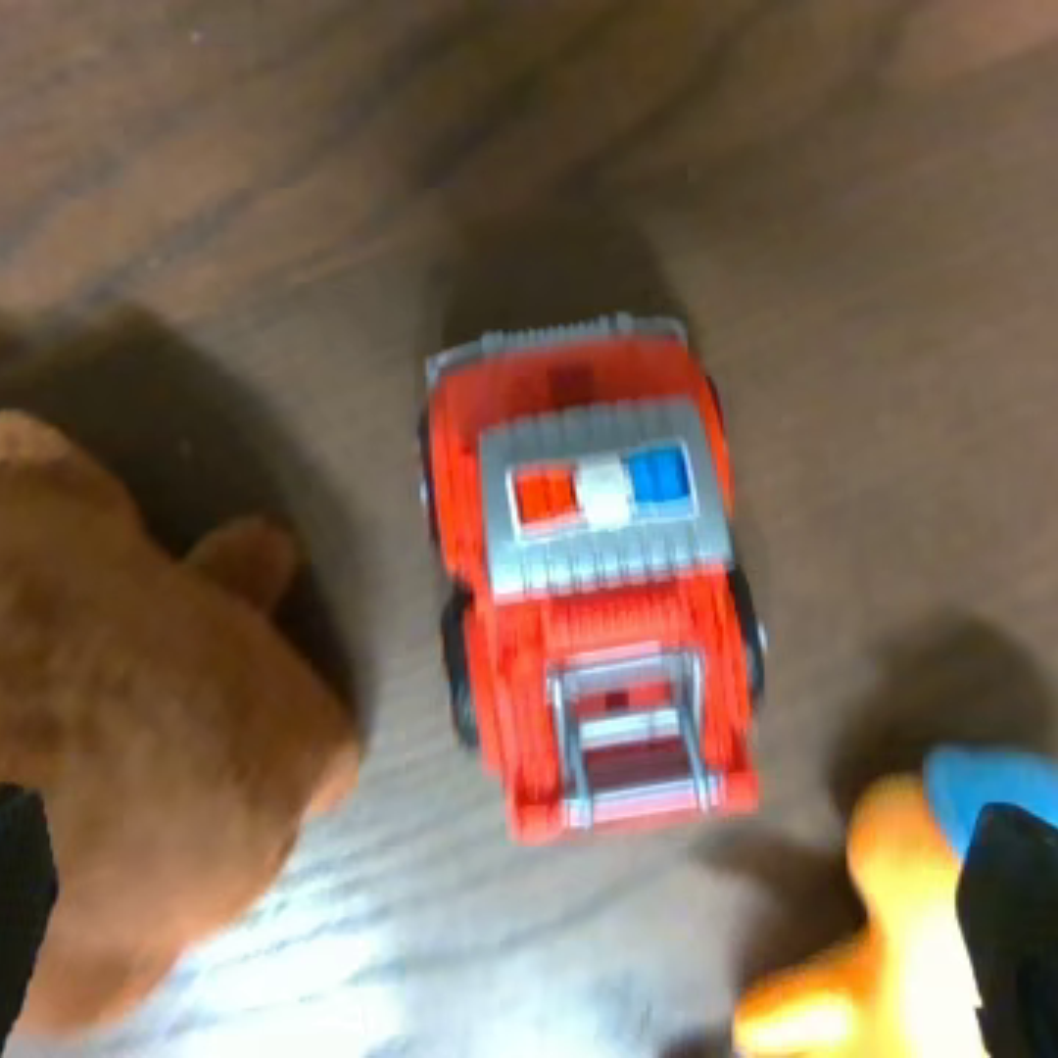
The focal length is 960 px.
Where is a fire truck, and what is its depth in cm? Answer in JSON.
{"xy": [595, 574], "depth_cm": 15.3}
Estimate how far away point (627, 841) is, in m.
0.225
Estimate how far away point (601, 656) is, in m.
0.159
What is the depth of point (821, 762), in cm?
22.3
